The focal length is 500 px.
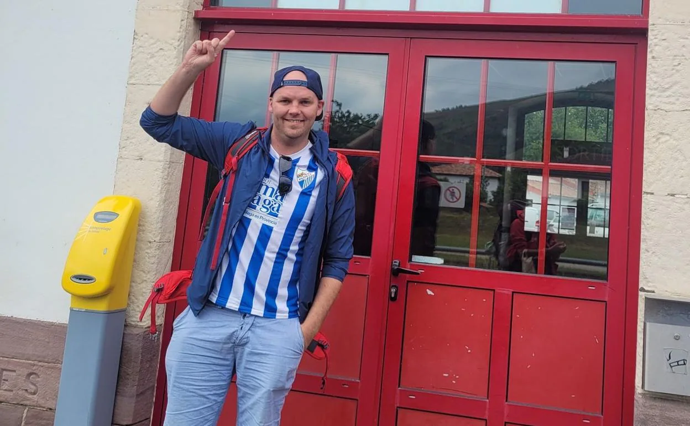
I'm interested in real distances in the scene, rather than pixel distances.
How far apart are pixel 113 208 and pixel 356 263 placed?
1.41 meters

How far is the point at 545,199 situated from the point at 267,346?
5.90 ft

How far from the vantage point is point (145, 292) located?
9.51 ft

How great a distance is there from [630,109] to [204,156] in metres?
2.27

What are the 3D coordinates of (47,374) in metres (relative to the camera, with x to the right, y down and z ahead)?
(-1.76, 0.96, 2.94)

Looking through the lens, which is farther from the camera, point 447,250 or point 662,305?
point 447,250

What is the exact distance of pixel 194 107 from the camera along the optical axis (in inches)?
124

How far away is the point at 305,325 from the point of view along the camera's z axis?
2000 millimetres

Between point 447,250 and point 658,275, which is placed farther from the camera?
point 447,250

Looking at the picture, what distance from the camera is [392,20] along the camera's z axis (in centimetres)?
293

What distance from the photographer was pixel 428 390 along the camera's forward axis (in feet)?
9.19

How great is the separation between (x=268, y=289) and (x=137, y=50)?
6.34ft

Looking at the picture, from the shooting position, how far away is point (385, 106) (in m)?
2.96

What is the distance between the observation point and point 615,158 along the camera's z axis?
2721mm

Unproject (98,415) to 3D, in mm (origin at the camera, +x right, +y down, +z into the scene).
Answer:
(-1354, 1112, 2721)

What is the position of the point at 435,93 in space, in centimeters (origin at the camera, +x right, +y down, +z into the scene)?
(55, -72, 297)

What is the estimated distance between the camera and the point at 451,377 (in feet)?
9.14

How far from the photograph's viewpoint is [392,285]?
285cm

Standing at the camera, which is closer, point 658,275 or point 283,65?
point 658,275

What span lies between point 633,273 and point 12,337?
361 cm

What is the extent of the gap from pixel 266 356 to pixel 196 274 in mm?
433
